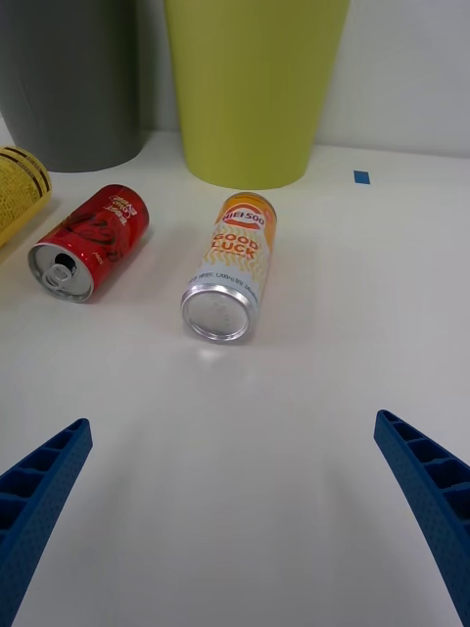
> State which way the red can near [78, 256] must move sideways for it to be horizontally centred in the photo.
right
> Is the orange-and-white can near [229, 286] broader than 7 cm?
no
> Relative to the orange-and-white can near [229, 286], which way is the red can near [78, 256] in the photo: right or left?
left
> Is the width of the red can near [78, 256] larger than 10 cm?
no
